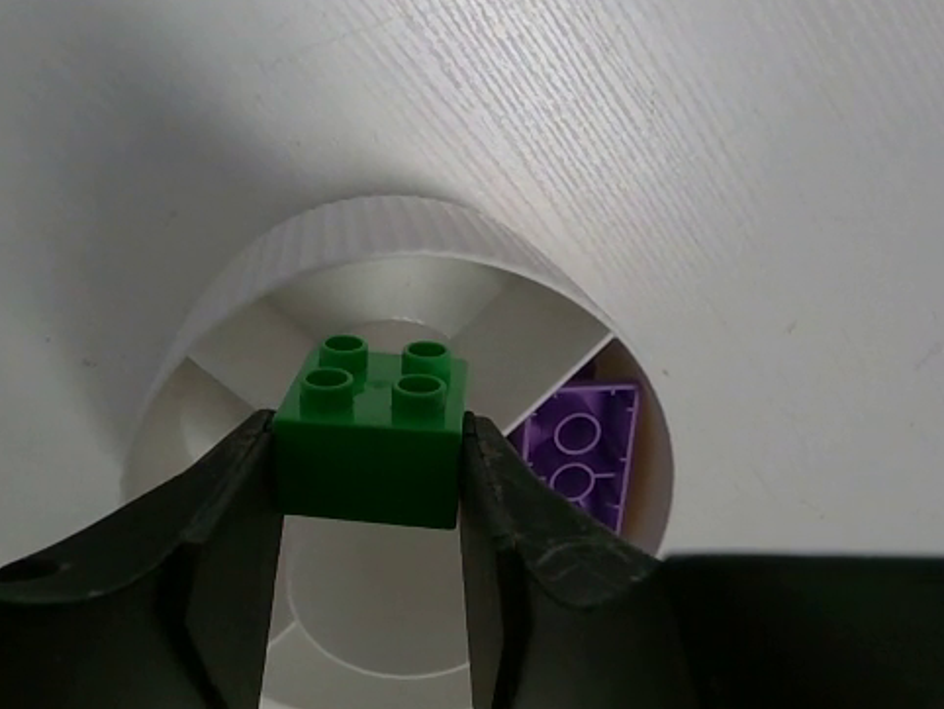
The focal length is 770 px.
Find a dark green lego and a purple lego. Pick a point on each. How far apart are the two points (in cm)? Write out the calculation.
Dark green lego: pixel (373, 420), depth ~ 13.2 cm
Purple lego: pixel (588, 443), depth ~ 21.6 cm
Gap across the image ~ 5.9 cm
Depth gap = 21.6 - 13.2 = 8.4 cm
Straight-line distance = sqrt(gap across the image**2 + depth gap**2) = sqrt(5.9**2 + 8.4**2) = 10.3 cm
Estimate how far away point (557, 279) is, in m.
0.195
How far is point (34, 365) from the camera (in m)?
0.277
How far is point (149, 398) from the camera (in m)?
0.188
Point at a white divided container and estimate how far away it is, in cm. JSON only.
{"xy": [377, 228], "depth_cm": 20.2}
